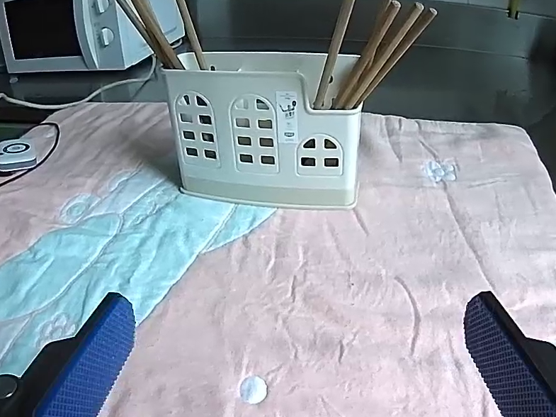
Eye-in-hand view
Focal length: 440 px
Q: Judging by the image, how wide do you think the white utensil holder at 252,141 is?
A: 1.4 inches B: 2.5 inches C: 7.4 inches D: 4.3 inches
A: C
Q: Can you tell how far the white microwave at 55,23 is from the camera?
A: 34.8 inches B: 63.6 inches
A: A
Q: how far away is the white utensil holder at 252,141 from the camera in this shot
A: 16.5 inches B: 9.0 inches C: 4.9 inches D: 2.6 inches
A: A
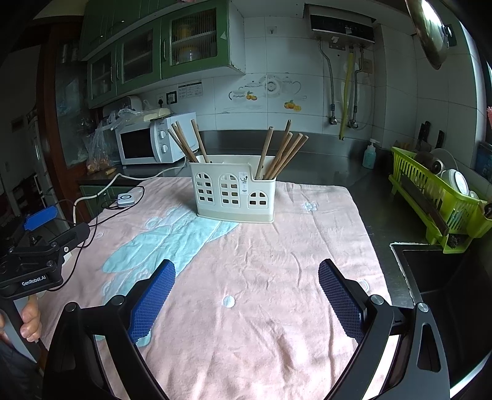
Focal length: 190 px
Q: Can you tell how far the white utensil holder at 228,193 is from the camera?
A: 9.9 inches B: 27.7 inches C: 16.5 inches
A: C
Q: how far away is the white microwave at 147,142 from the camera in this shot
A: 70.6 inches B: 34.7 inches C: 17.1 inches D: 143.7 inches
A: B
